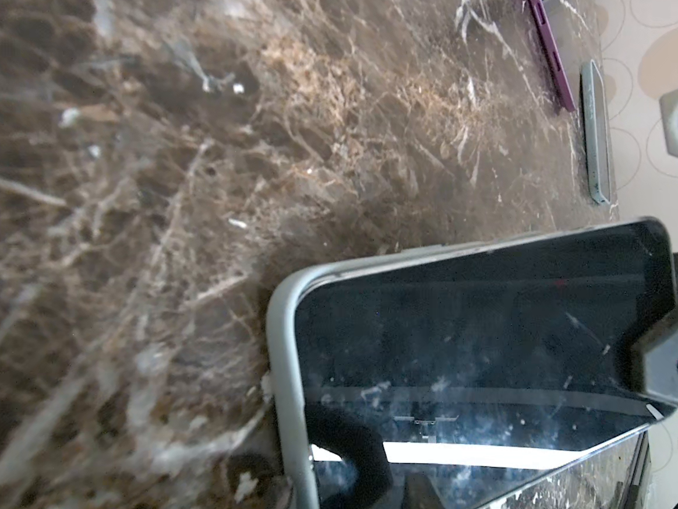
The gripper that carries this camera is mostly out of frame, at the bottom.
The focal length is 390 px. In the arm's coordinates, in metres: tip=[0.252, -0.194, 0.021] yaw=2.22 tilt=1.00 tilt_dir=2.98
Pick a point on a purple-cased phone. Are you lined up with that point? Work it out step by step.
Purple-cased phone: pixel (546, 28)
Spot straight below the gripper: (330, 497)
Error right in the image ≈ 0.249 m
Error up in the image ≈ 0.269 m
Image right, in the arm's axes = (cos(yaw), sin(yaw)) = (cos(2.22), sin(2.22)) = (-0.605, 0.797)
Image up, in the arm's axes = (-sin(yaw), cos(yaw)) = (-0.797, -0.605)
Move = error right · image right + error up · image up = 0.249 · (-0.605, 0.797) + 0.269 · (-0.797, -0.605) = (-0.365, 0.036) m
New position = tip + move = (0.252, -0.194) + (-0.365, 0.036) = (-0.113, -0.158) m
Length of the move = √((-0.365)² + 0.036²) = 0.367 m
Lined up (within 0.02 m)? 0.367 ≥ 0.02, so no
